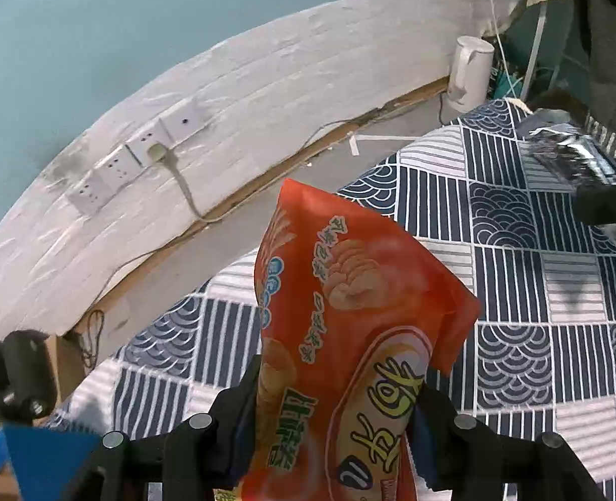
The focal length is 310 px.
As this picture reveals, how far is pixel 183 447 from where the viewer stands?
6.0 cm

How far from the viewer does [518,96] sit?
753 millimetres

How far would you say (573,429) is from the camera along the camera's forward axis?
143 millimetres

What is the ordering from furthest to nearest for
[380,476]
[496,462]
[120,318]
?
[120,318], [380,476], [496,462]

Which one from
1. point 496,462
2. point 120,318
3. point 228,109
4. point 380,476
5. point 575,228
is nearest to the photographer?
point 496,462

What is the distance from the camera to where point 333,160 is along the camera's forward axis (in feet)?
2.73

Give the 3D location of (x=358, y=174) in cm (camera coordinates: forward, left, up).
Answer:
(79.7, -13.2, 20.3)

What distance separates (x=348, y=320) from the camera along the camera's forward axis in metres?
0.09

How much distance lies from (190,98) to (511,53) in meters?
1.18

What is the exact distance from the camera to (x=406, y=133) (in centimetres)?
85.0

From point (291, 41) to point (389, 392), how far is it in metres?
0.71

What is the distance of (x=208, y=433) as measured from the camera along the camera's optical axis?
2.69 inches

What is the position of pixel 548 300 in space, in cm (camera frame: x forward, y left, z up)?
(20.8, -21.1, -3.9)

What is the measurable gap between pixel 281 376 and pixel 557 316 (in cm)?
25.1

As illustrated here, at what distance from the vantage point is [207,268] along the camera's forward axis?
73.4 cm

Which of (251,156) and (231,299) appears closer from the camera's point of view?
(231,299)

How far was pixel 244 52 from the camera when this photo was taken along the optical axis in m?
0.54

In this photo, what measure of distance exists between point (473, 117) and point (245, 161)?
567 millimetres

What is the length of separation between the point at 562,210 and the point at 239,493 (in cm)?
35.7

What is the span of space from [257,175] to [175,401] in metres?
0.67

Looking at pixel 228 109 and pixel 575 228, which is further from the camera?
pixel 228 109

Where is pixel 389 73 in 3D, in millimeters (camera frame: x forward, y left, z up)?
(792, -229, 535)

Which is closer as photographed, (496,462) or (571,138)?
(496,462)
